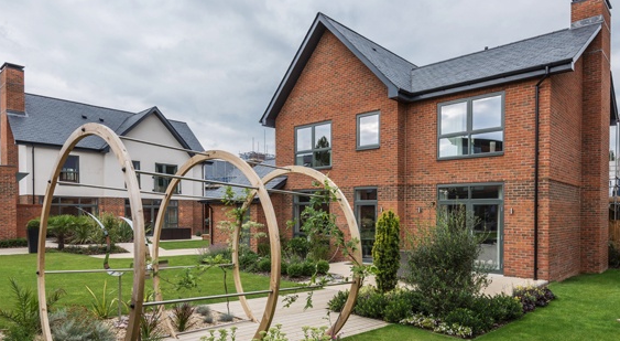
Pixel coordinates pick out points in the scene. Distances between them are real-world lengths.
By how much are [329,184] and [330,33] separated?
36.6ft

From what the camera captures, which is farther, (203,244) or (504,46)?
(203,244)

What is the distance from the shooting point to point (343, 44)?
15.1 m

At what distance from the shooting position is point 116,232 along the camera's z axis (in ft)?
68.8

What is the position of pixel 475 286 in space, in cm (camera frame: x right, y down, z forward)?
(295, 206, 695)

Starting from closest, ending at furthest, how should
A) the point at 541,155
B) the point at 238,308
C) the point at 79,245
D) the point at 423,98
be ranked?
the point at 238,308, the point at 541,155, the point at 423,98, the point at 79,245

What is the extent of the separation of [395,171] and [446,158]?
5.47 ft

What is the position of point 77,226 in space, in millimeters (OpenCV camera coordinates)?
(-10825, 2662, 19607)

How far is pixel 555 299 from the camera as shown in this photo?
887 cm

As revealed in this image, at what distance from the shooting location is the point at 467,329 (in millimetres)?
6298

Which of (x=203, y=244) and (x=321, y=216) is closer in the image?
(x=321, y=216)

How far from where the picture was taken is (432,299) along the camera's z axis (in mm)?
7044

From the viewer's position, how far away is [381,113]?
13697 millimetres

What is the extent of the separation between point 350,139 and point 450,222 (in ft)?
24.7

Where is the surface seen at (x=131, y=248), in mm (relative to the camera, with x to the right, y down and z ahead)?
(-8661, 3846, 20219)

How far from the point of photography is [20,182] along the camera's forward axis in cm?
2526

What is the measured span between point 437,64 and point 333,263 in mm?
8361

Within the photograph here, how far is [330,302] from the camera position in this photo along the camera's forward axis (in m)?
7.71

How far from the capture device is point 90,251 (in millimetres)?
18447

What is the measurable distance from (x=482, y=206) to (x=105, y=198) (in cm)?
2338

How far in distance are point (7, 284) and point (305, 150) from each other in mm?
10038

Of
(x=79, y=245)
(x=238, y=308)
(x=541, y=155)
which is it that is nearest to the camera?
(x=238, y=308)

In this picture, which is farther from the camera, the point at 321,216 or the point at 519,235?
the point at 519,235
